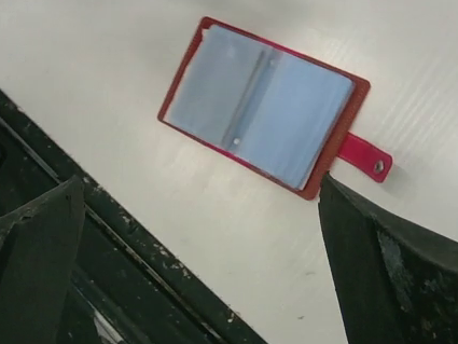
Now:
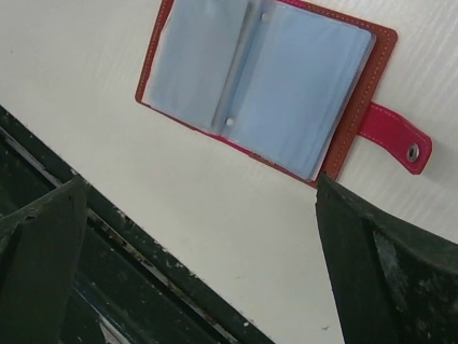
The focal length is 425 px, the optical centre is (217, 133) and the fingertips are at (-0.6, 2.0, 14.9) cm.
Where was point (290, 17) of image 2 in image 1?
[292, 64]
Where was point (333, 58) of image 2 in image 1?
[323, 97]
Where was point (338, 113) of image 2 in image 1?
[324, 139]
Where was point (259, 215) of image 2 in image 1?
[253, 219]
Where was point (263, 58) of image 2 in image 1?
[269, 93]
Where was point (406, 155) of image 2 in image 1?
[373, 169]
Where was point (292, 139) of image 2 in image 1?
[287, 157]
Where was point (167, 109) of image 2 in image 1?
[185, 127]
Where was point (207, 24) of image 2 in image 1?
[226, 63]
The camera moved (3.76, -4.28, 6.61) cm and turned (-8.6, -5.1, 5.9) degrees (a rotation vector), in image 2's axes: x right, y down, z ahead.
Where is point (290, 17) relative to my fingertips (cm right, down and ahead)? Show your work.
Match in image 1: (292, 64)
Lens distortion: small
With the camera's turn undone = (292, 64) rotated by (8.6, 5.1, -5.9) degrees = (324, -16)
Disparity in x = 324 - 290 = 34 px
Pixels from centre = 324 - 217 = 107 px
Depth = (focal length · move right - pixels from centre · move ahead) / disparity = (425 · 3.76 - 107 · 6.61) / 34 = (1598 - 707.27) / 34 = 890.73 / 34 = 26.2 cm
Right of the camera = (x - centre x) · depth / focal length = (290 - 217) · 26.2 / 425 = 4.5 cm
Down from the camera = (y - centre y) · depth / focal length = (17 - 133) · 26.2 / 425 = -7.2 cm
Offset = (right, down, depth) - fingertips = (4.5, -7.2, 26.2) - (-0.6, 2.0, 14.9) = (5.1, -9.2, 11.3) cm
If I closed now, would that point be between the fingertips? no
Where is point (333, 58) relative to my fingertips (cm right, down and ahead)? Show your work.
Match in image 1: (323, 97)
Lens distortion: small
With the camera's turn undone = (323, 97) rotated by (8.6, 5.1, -5.9) degrees = (360, 16)
Disparity in y = 16 - 58 = -42 px
Pixels from centre = 16 - 133 = -117 px
Depth = (focal length · move down - pixels from centre · move ahead) / disparity = (425 · (-4.28) - (-117) · 6.61) / (-42) = (-1819 - (-773.37)) / (-42) = -1045.63 / (-42) = 24.9 cm
Right of the camera = (x - centre x) · depth / focal length = (333 - 217) · 24.9 / 425 = 6.8 cm
Down from the camera = (y - centre y) · depth / focal length = (58 - 133) · 24.9 / 425 = -4.4 cm
Offset = (right, down, depth) - fingertips = (6.8, -4.4, 24.9) - (-0.6, 2.0, 14.9) = (7.4, -6.4, 10.0) cm
If I closed now, would that point be between the fingertips? no
